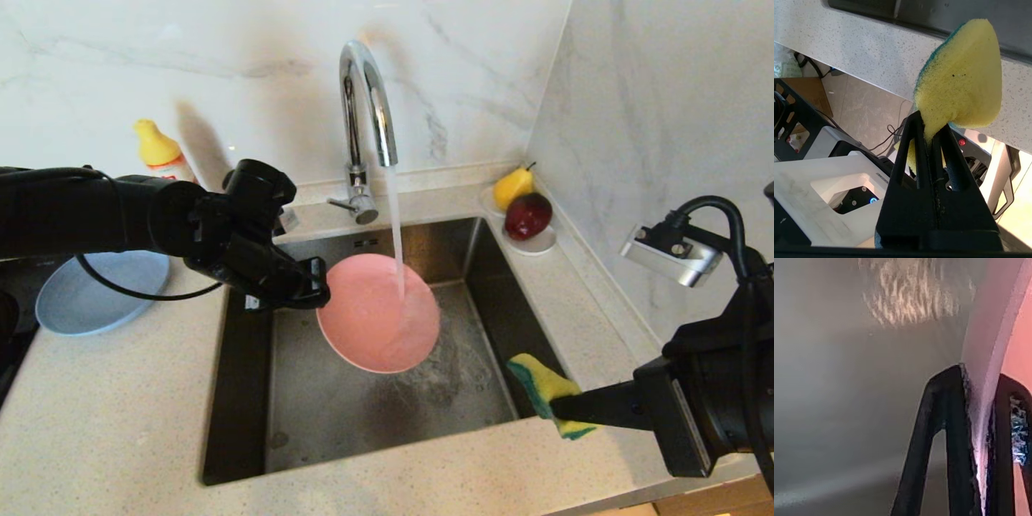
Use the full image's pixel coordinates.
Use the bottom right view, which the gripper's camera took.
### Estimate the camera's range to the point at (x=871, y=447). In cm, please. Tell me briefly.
From where the picture was taken, the point at (x=871, y=447) is about 42 cm away.

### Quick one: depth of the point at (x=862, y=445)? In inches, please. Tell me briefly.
The distance from the camera to the point at (x=862, y=445) is 17 in.

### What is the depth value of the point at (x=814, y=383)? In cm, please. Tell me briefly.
In this image, the depth of the point at (x=814, y=383) is roughly 39 cm.

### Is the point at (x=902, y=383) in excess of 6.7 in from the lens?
yes

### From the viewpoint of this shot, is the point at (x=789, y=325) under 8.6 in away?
no

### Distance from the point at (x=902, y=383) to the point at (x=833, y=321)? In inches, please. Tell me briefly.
The distance from the point at (x=833, y=321) to the point at (x=902, y=383) is 3 in.

